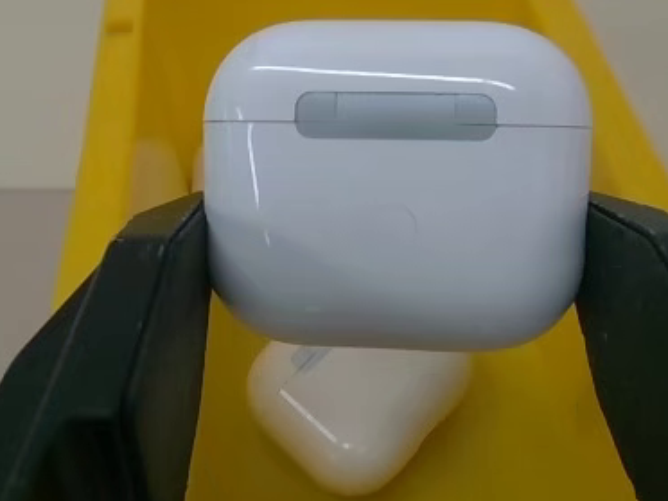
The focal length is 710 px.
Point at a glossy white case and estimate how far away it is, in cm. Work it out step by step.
Position in the image: (352, 239)
Edge pixels: (205, 185), (588, 185)
Apparent size = 588 - 205 = 383 px
Actual size: about 4.9 cm
Distance from the camera = focal length * actual size / apparent size = 710 * 4.9 / 383 = 9.1 cm
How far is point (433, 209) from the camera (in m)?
0.088
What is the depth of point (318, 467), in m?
0.156
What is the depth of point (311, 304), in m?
0.090
